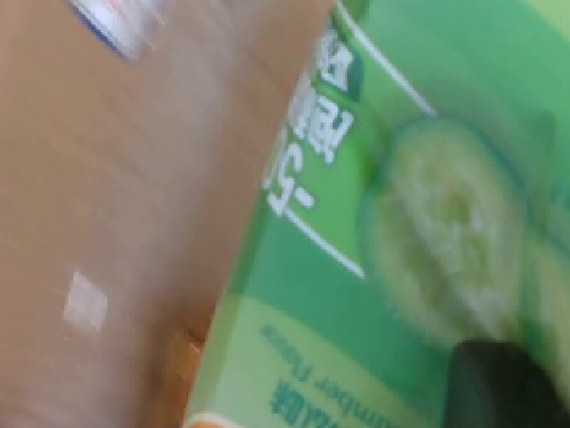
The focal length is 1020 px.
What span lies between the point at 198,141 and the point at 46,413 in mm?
101

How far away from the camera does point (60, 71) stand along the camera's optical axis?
275mm

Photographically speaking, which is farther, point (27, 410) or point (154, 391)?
point (154, 391)

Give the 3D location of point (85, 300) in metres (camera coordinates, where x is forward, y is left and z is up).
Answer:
(0.302, 0.059, -0.026)

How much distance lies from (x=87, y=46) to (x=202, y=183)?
0.081 metres

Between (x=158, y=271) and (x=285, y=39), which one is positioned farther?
(x=285, y=39)

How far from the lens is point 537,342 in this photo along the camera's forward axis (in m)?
0.123

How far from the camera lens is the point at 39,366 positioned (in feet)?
0.957

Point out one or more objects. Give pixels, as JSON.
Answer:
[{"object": "green bag", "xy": [471, 168]}]

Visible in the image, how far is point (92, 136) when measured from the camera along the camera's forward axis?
290mm

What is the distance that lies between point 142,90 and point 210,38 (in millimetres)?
36

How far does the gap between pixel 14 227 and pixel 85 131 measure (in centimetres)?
3.5

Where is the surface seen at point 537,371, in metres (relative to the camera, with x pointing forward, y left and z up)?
(0.106, -0.025, -0.016)

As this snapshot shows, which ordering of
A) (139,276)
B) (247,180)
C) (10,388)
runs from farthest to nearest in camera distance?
(247,180) → (139,276) → (10,388)

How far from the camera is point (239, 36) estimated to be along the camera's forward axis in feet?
1.138

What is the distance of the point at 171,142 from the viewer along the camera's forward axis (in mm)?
322

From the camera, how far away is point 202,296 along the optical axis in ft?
1.196

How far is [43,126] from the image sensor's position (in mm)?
274
